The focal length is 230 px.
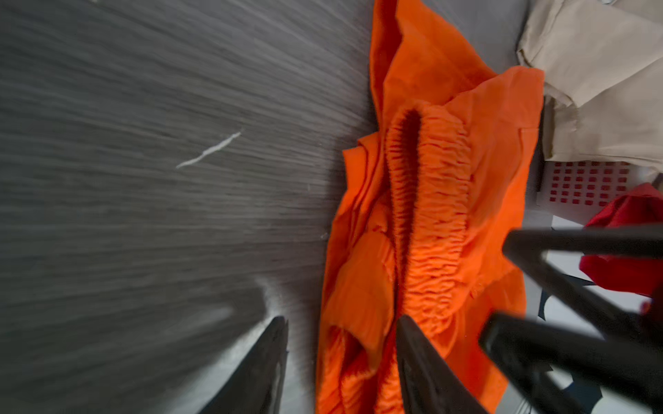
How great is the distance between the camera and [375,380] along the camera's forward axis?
110mm

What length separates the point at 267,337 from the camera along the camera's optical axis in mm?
79

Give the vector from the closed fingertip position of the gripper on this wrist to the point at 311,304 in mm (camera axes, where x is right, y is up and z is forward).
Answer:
(-13, 1, 23)

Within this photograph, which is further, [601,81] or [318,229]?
[601,81]

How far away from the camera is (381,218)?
111 millimetres

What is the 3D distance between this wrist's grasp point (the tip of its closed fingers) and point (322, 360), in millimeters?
26

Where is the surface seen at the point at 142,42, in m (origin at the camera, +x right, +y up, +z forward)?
(-0.057, 0.042, 0.067)

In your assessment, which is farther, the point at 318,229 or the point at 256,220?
the point at 318,229

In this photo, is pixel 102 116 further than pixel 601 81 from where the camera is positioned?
No

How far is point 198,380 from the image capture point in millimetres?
87

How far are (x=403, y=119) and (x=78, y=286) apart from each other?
0.409ft

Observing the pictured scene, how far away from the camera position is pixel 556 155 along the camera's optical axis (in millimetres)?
306

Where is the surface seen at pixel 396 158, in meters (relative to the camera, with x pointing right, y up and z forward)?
(0.027, 0.018, 0.108)

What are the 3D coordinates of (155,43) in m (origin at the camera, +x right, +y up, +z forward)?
(-0.054, 0.043, 0.068)

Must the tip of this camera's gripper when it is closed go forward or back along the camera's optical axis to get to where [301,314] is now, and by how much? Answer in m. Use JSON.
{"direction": "forward", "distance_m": 0.020}

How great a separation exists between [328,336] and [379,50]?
0.444 feet

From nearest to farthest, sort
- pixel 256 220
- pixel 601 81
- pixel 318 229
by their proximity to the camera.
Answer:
pixel 256 220
pixel 318 229
pixel 601 81

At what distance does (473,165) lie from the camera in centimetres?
12.3

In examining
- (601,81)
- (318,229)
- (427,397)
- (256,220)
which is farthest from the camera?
(601,81)

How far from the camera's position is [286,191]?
10.1 centimetres

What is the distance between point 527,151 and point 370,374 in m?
0.16

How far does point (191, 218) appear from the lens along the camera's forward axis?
79mm

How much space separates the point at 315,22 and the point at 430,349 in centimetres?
12.5

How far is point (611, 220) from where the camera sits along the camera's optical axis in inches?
10.78

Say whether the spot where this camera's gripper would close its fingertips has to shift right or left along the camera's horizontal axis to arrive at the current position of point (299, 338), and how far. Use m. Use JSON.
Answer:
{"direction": "left", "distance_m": 0.019}

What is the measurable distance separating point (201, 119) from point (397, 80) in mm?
93
